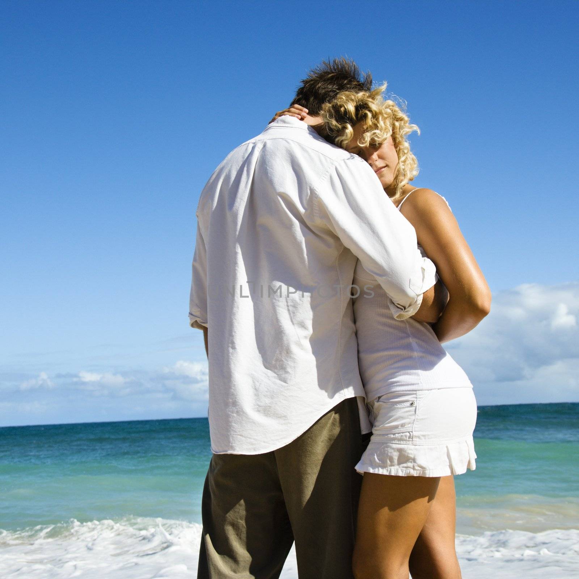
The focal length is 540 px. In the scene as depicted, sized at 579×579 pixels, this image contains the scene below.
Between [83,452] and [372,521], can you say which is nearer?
[372,521]

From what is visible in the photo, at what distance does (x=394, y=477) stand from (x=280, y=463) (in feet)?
0.94

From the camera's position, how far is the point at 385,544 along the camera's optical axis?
133cm

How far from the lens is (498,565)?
4148 millimetres

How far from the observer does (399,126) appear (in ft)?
5.68

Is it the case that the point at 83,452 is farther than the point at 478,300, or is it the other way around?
the point at 83,452

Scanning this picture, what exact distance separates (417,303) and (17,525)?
6.97 meters

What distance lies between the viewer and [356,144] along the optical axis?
1615mm

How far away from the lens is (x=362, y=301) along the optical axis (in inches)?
57.6

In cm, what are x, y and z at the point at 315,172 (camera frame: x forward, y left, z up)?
(135, -6, 29)

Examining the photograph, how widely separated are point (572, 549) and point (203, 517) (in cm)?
419

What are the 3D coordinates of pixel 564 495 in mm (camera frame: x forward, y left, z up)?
(7496, -3821, -2861)

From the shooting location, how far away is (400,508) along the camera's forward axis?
133cm

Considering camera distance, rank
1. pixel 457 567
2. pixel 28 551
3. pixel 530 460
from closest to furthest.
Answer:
1. pixel 457 567
2. pixel 28 551
3. pixel 530 460

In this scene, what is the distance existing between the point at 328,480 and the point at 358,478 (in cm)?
10

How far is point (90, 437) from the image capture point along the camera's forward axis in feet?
82.2

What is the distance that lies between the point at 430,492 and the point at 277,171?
2.97 feet

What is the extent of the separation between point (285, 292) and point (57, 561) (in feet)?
14.8

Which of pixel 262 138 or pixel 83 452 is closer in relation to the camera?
pixel 262 138

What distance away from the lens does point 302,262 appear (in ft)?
4.42

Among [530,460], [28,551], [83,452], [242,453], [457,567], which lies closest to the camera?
[242,453]

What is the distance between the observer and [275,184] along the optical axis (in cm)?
136

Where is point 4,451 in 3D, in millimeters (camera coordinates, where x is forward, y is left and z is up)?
(20000, 10556, -6012)
